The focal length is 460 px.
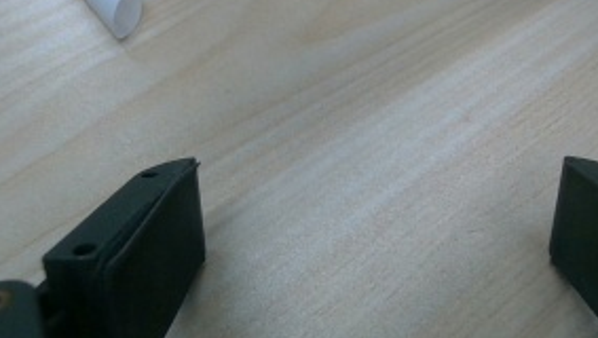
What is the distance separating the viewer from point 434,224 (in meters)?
0.104

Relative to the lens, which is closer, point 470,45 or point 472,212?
point 472,212

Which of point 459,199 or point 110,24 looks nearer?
point 459,199

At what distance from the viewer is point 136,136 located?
0.121 m

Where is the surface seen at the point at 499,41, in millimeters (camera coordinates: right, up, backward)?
(59, 37, -127)

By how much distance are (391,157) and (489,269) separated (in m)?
0.035

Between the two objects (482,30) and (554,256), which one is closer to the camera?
(554,256)

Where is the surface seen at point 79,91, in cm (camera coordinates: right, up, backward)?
(-5.9, 2.1, -12.9)

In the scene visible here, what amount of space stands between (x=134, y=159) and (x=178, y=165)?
3.7 cm

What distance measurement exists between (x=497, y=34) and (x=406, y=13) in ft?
0.090

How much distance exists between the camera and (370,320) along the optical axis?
9.5 cm

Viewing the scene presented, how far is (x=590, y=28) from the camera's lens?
128 millimetres

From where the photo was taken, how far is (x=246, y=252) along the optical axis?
0.343 ft

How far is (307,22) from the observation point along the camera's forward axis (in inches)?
5.35

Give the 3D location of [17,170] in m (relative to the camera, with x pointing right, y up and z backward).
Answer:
(-0.068, 0.000, -0.119)

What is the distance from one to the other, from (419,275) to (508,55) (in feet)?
0.229

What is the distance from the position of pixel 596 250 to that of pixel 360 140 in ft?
0.192

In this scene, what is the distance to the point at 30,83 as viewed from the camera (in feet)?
0.433

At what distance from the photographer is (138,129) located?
0.401 feet

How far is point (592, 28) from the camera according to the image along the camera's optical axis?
0.128m

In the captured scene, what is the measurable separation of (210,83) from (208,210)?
0.037 m
